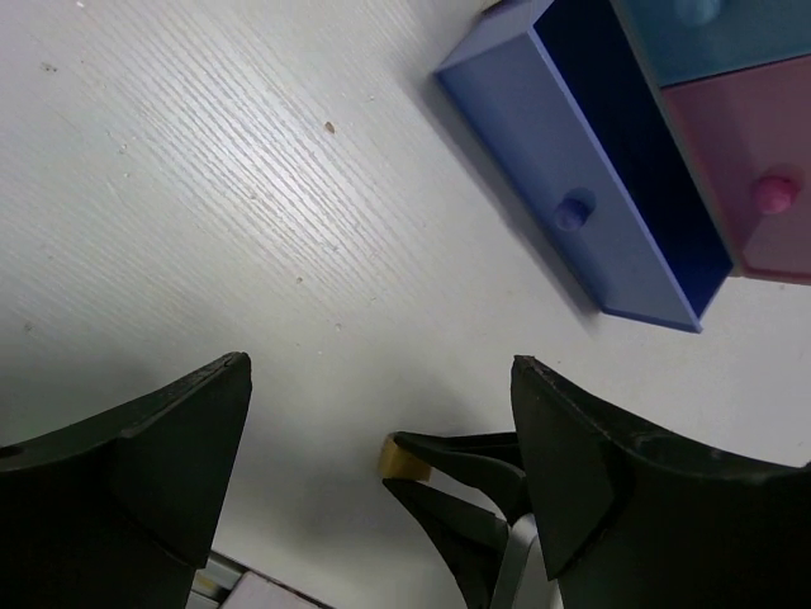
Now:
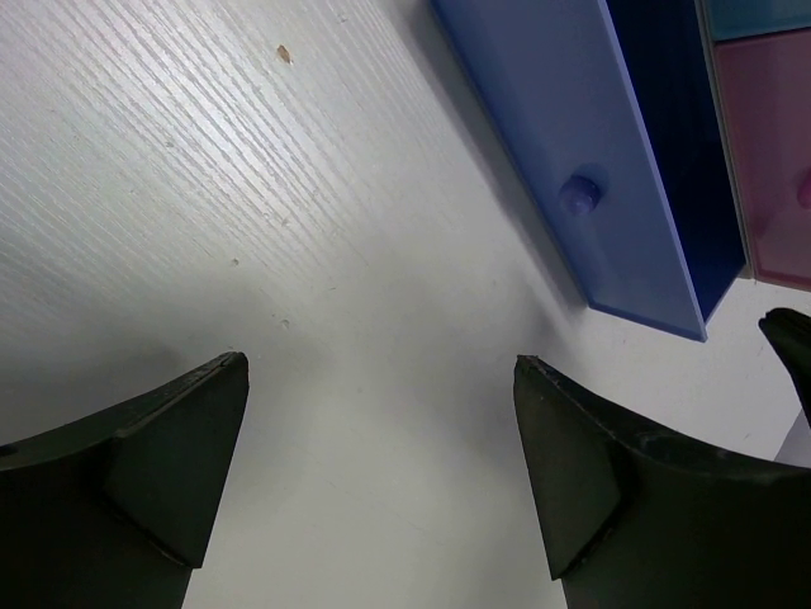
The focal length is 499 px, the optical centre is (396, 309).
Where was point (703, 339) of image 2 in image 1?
[698, 330]
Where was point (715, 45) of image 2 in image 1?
[661, 89]
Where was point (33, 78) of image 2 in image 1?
[169, 161]
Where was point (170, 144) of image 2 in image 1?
[253, 196]
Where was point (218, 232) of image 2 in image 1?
[287, 258]
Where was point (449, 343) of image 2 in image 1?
[473, 343]
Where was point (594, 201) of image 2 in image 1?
[583, 217]
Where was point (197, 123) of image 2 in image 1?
[271, 181]
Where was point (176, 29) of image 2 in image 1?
[257, 119]
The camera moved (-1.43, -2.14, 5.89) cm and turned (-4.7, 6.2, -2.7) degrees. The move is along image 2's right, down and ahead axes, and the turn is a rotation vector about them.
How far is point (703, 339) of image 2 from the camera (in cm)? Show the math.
In image 1: (698, 330)
Lens distortion: small
Without the rotation = (698, 330) rotated by (4.7, -6.2, 2.7) degrees = (628, 301)
Parallax in x = 628 − 703 = -75 px
Pixels from centre = 628 − 396 = 232 px
Depth = (focal length × move right − pixels from centre × move ahead) / parallax = (499 × (-1.43) − 232 × 5.89) / (-75) = (-713.57 − 1366.48) / (-75) = -2080.05 / (-75) = 27.7 cm
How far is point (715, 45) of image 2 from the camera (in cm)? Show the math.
In image 1: (661, 89)
Lens distortion: small
Without the rotation = (661, 89) rotated by (4.7, -6.2, 2.7) degrees = (615, 63)
Parallax in x = 615 − 715 = -100 px
Pixels from centre = 615 − 396 = 219 px
Depth = (focal length × move right − pixels from centre × move ahead) / parallax = (499 × (-1.43) − 219 × 5.89) / (-100) = (-713.57 − 1289.91) / (-100) = -2003.48 / (-100) = 20.0 cm
